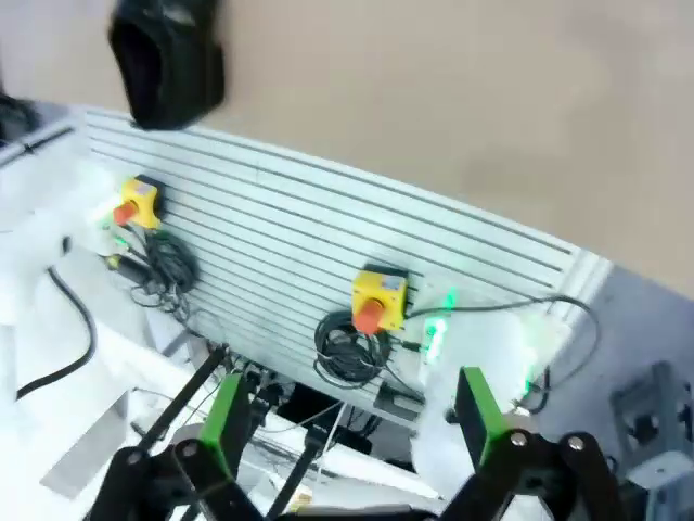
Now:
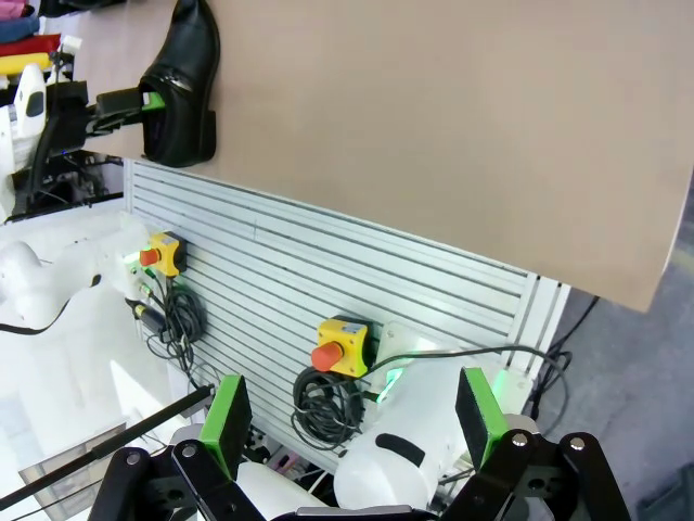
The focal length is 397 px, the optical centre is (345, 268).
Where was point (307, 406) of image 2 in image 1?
[332, 352]
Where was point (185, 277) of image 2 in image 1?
[168, 224]
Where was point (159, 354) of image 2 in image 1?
[146, 304]
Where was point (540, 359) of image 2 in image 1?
[578, 309]
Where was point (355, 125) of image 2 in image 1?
[441, 86]
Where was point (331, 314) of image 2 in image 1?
[358, 262]
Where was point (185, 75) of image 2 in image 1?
[187, 6]
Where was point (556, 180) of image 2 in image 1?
[661, 185]
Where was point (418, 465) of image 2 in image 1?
hidden
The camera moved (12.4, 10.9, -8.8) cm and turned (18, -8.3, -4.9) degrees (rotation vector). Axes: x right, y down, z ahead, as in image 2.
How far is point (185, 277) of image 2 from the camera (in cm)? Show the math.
Match in image 1: (168, 224)
Lens distortion: too large to triangulate
Depth ≈ 89.3 cm
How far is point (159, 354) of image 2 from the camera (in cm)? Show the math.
Match in image 1: (146, 304)
Lens distortion: too large to triangulate
Depth ≈ 103.6 cm
